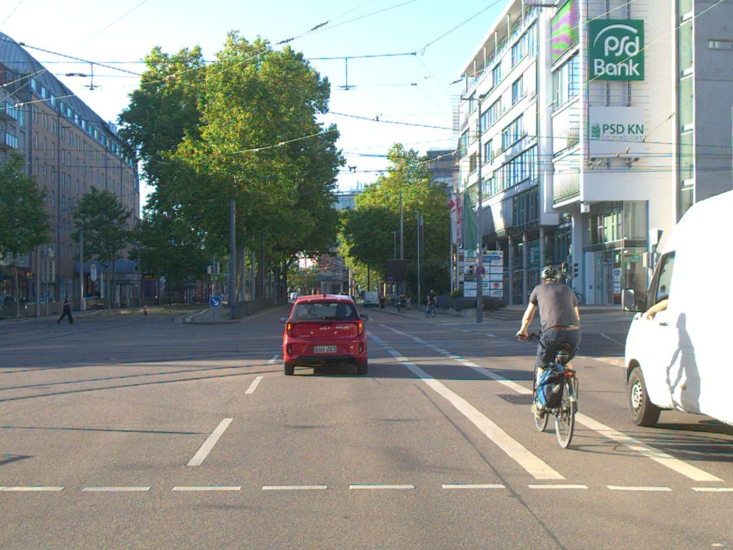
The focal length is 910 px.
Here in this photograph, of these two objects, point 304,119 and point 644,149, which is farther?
point 304,119

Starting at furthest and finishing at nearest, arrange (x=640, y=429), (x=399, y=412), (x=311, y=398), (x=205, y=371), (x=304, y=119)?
(x=304, y=119) → (x=205, y=371) → (x=311, y=398) → (x=399, y=412) → (x=640, y=429)

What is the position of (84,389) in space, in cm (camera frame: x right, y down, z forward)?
(-444, 172, 1428)

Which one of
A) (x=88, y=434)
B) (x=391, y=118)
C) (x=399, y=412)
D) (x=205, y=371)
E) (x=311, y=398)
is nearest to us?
(x=88, y=434)

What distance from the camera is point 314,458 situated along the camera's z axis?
8000 mm

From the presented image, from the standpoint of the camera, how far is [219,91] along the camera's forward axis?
5578cm

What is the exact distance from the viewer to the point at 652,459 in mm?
8300

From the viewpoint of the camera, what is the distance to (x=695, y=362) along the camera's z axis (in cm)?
924

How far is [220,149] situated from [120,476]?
159 feet

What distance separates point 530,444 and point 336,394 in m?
4.67

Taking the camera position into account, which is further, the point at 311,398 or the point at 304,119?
the point at 304,119

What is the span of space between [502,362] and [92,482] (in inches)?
518

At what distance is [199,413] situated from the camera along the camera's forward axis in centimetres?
1107

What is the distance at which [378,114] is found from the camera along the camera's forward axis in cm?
2189

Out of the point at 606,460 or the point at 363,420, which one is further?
the point at 363,420

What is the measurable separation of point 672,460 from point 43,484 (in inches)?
213

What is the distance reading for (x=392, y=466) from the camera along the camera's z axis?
25.7ft

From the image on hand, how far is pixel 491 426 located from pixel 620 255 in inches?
1997

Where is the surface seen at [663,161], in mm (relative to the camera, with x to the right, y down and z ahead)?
(18963, -6922, 58318)

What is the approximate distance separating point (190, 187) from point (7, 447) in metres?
47.0

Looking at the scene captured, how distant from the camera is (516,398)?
12829 mm

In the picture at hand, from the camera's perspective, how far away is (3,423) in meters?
10.2

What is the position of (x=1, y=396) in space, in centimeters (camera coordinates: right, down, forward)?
(-549, 174, 1367)
